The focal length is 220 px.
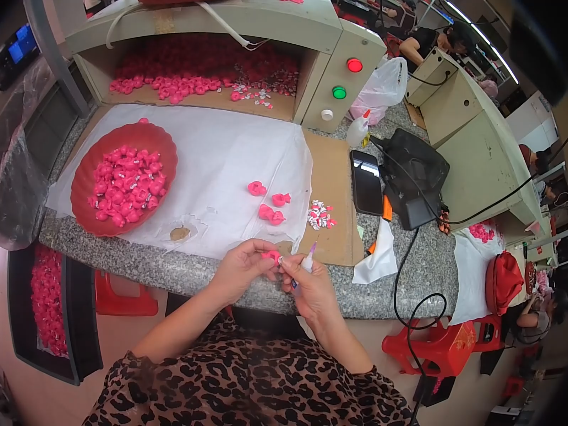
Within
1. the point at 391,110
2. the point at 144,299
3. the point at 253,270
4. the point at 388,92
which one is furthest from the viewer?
the point at 144,299

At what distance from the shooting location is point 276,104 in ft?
1.636

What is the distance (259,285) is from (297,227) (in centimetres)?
12.6

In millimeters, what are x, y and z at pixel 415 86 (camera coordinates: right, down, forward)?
(533, -512, 646)

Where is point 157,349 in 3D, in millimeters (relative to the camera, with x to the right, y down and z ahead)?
(-198, 214, 252)

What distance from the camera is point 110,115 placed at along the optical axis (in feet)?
1.319

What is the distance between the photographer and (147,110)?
42.6 centimetres

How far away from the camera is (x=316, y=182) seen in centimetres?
45.9

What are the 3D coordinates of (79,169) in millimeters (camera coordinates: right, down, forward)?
(-442, -110, 311)

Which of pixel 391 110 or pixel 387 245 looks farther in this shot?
pixel 391 110

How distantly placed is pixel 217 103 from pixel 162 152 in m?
0.181

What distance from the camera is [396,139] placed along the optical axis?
526 millimetres

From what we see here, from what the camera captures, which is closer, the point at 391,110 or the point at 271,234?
the point at 271,234

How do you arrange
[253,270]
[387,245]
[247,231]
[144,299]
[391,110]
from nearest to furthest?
[253,270] → [247,231] → [387,245] → [391,110] → [144,299]

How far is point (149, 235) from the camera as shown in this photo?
0.339 m

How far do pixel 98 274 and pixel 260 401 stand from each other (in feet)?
2.266

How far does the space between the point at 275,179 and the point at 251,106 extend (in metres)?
0.206

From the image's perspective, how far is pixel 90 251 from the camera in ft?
1.006

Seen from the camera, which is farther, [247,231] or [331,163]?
[331,163]

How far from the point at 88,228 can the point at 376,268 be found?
594mm

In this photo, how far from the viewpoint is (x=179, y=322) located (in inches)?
10.69

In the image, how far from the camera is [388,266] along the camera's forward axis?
43.8 cm

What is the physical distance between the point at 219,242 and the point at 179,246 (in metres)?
0.073
